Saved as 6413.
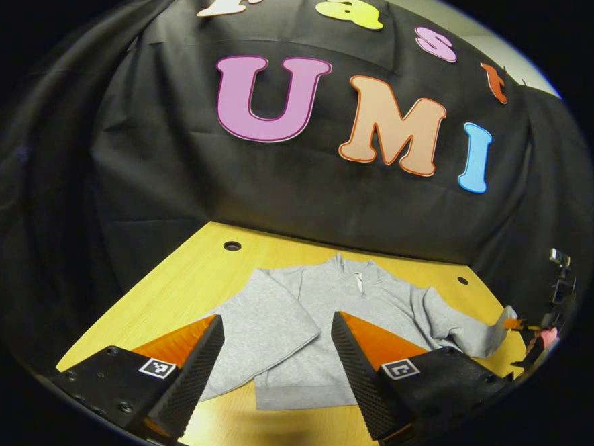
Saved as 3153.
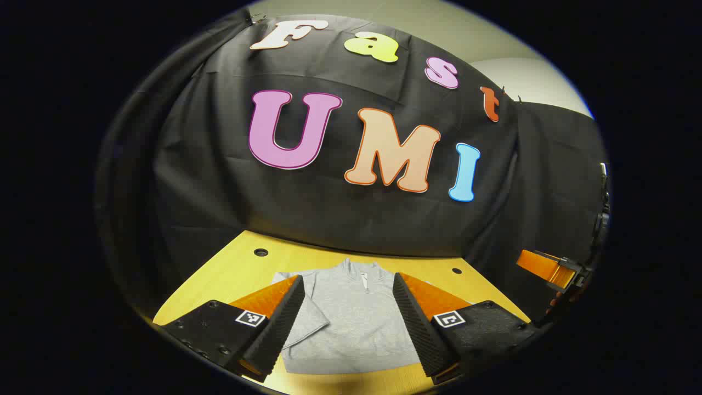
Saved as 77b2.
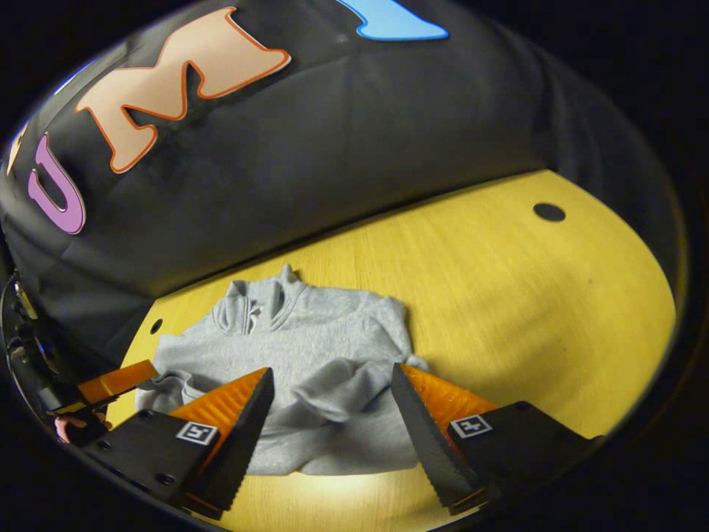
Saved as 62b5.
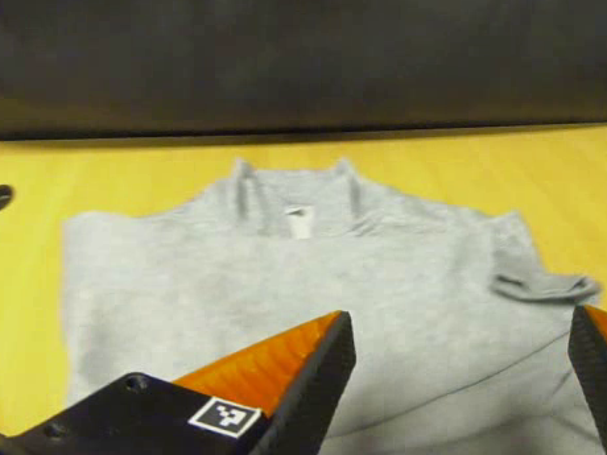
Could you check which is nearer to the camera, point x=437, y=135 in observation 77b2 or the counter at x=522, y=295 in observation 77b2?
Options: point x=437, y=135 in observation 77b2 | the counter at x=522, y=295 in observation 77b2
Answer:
the counter at x=522, y=295 in observation 77b2
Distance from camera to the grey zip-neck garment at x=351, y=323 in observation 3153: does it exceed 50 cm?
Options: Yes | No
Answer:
No
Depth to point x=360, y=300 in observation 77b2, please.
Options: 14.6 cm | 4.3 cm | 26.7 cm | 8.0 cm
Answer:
26.7 cm
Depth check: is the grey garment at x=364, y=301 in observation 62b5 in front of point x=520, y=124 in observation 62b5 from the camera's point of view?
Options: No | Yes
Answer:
Yes
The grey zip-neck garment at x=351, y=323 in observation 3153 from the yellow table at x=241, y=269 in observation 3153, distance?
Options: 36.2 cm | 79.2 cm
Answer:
36.2 cm
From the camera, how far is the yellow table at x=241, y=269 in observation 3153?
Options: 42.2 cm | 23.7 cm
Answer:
42.2 cm
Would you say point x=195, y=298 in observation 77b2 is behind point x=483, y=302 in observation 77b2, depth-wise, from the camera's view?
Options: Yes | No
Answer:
Yes
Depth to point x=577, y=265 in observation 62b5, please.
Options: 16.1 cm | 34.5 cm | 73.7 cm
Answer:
34.5 cm
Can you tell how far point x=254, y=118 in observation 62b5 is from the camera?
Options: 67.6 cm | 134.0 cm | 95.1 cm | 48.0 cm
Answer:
48.0 cm
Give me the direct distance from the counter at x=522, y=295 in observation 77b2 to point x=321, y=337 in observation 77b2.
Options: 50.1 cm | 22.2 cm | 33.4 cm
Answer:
22.2 cm
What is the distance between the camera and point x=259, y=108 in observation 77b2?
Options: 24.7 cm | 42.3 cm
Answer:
24.7 cm
